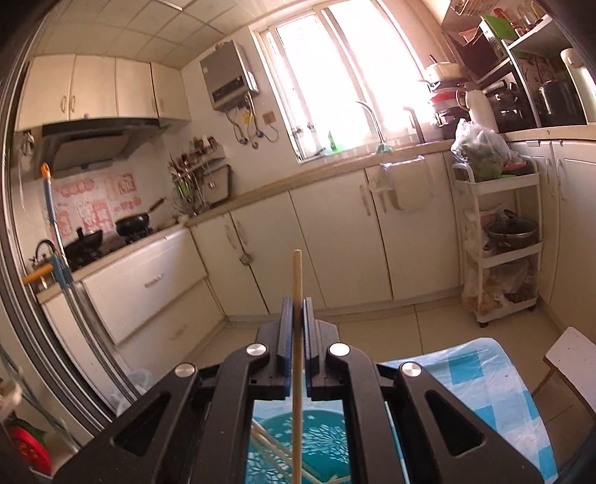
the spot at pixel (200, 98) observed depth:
1.53 m.
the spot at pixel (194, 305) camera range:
1.29 m.
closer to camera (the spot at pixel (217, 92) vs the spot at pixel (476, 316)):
The spot at pixel (476, 316).
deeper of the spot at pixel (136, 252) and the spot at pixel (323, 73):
The spot at pixel (323, 73).
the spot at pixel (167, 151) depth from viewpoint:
1.67 m.
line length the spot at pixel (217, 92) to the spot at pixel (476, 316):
2.09 m.
